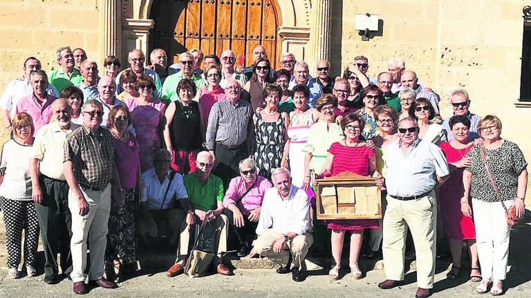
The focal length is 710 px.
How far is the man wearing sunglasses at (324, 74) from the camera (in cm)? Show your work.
Edge pixels: (320, 60), (327, 93)
True size ≈ 37.0 cm
Size in the image = √((327 - 320)² + (93 - 60)²) = 34 px
Depth = focal length · true size / size in the image = 710 · 37.0 / 34 = 772.6 cm
